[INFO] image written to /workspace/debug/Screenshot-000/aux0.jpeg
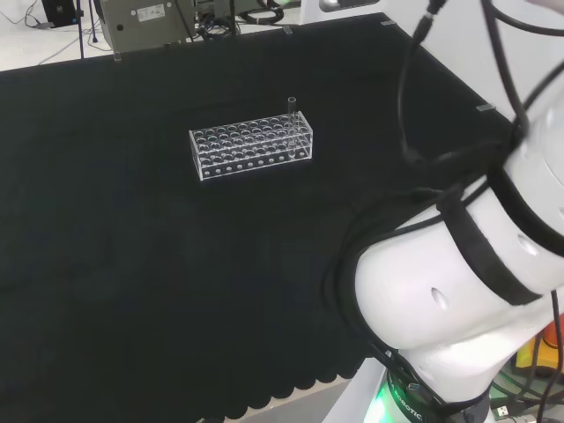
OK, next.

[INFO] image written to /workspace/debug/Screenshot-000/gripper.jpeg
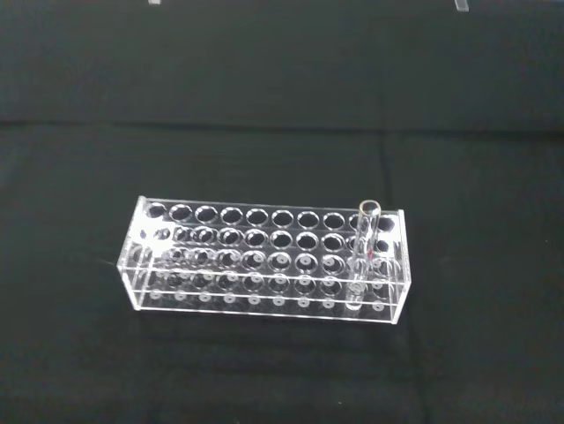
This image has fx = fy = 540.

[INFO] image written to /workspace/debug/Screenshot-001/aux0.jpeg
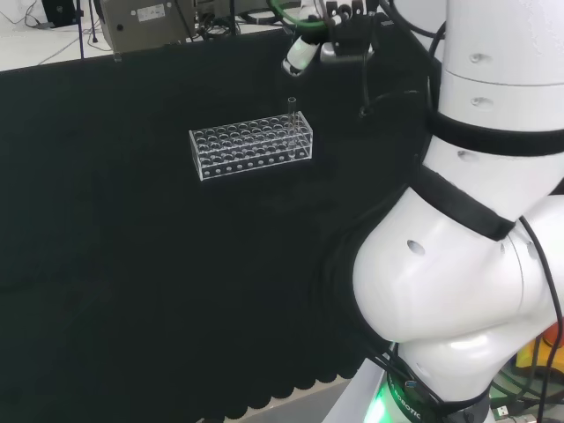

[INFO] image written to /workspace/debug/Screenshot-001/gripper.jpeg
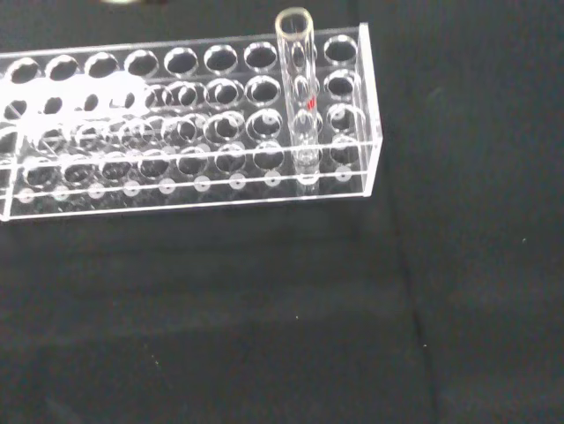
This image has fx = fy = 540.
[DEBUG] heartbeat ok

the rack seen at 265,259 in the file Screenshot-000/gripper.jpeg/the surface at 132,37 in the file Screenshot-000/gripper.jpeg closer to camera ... The rack seen at 265,259 in the file Screenshot-000/gripper.jpeg.
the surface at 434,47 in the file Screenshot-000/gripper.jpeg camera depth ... 82.2 cm.
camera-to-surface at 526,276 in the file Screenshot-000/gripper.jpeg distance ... 55.7 cm.
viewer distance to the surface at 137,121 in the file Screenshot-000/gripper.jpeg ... 70.1 cm.
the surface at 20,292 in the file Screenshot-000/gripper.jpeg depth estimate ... 53.4 cm.
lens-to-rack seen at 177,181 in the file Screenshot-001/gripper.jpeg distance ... 37.6 cm.
